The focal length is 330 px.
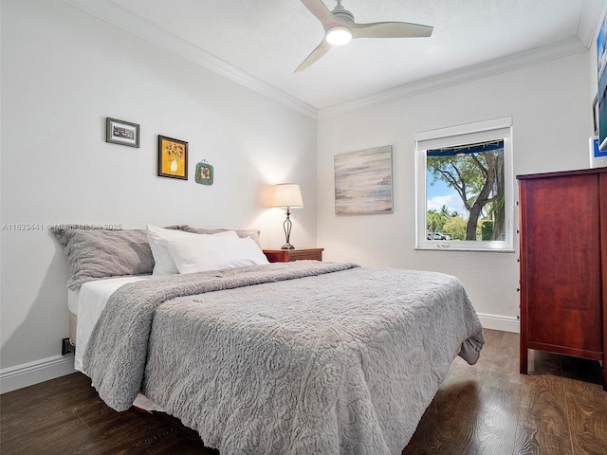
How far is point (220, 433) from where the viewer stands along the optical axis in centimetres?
91

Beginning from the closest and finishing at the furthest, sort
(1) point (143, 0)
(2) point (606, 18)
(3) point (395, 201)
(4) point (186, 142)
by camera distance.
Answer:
(2) point (606, 18), (1) point (143, 0), (4) point (186, 142), (3) point (395, 201)

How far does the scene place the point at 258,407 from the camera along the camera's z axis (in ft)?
2.75

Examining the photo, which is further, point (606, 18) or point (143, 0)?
point (143, 0)

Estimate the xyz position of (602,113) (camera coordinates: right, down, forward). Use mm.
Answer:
(1679, -641, 1864)

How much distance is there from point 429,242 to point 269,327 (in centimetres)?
291

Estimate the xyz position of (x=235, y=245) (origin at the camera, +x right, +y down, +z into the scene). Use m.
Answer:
(-0.49, 0.13, 2.40)

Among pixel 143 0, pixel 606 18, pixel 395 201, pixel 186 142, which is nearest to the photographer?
pixel 606 18

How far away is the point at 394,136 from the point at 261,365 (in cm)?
329

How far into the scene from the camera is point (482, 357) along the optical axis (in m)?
2.30

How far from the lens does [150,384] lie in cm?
121

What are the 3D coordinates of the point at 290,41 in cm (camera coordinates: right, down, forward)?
(-11, -153, 273)

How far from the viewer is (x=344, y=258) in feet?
13.1

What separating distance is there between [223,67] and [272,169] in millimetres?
1103

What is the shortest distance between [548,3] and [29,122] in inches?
135

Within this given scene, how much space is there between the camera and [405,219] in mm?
3566

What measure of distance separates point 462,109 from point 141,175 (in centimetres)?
297

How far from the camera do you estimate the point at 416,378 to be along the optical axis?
3.81ft

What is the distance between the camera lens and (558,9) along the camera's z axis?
2.34 meters

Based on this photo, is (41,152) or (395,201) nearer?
(41,152)

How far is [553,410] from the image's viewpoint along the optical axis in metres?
1.59

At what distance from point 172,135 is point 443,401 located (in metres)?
2.65
